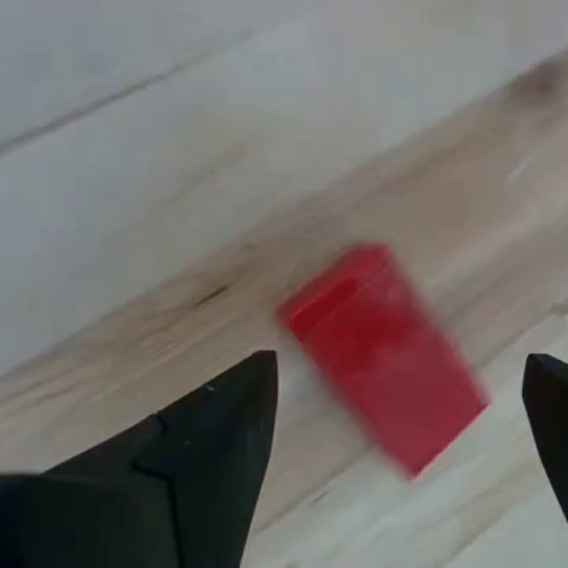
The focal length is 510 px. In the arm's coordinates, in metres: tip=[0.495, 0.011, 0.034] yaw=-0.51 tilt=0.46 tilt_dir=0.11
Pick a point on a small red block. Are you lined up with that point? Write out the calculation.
Small red block: at (382, 355)
Going straight down, the gripper lands at: (344, 340)
Error right in the image ≈ 0.011 m
Error up in the image ≈ -0.006 m
Image right, in the arm's axes = (cos(yaw), sin(yaw)) = (cos(-0.51), sin(-0.51)) = (0.873, -0.488)
Image up, in the arm's axes = (-sin(yaw), cos(yaw)) = (0.488, 0.873)
Move = error right × image right + error up × image up = 0.011 × (0.873, -0.488) + (-0.006) × (0.488, 0.873) = (0.007, -0.011) m
New position = tip + move = (0.495, 0.011) + (0.007, -0.011) = (0.502, 0.000) m
Length of the move = √(0.007² + (-0.011)²) = 0.013 m
Lined up (within 0.02 m)? 0.013 < 0.02, so yes
